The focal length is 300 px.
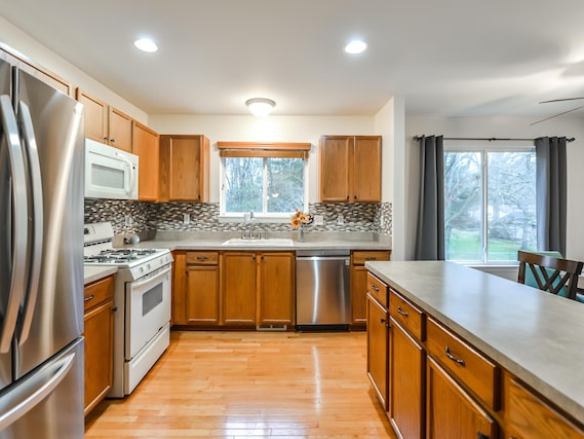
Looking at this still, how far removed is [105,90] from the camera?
9.63 feet

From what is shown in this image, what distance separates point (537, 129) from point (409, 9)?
3.21 m

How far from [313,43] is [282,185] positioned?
1.94 meters

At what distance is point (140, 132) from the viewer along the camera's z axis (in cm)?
303

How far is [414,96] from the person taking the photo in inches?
123

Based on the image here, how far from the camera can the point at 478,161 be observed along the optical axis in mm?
3860

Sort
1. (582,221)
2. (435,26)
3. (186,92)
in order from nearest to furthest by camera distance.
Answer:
1. (435,26)
2. (186,92)
3. (582,221)

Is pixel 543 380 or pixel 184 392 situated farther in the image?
pixel 184 392

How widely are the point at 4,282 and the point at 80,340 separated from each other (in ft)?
1.90

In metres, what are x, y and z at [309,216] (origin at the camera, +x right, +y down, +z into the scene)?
(0.22, -0.04, 3.73)

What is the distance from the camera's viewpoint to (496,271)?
12.5 ft

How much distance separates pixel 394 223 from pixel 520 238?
2019 mm

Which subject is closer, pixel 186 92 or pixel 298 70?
pixel 298 70

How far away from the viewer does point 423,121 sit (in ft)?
12.5

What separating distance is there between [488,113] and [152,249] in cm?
422

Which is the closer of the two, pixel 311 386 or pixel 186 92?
pixel 311 386

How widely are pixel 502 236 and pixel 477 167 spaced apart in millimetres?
975

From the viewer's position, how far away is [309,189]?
3807 millimetres

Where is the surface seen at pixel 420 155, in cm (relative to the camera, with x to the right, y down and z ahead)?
(161, -80, 370)

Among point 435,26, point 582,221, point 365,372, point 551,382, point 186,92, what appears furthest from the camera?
point 582,221

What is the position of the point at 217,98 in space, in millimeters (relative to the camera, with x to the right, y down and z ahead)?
(-807, -1304, 3189)

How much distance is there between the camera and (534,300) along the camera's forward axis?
49.6 inches

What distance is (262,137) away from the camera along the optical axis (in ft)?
12.3
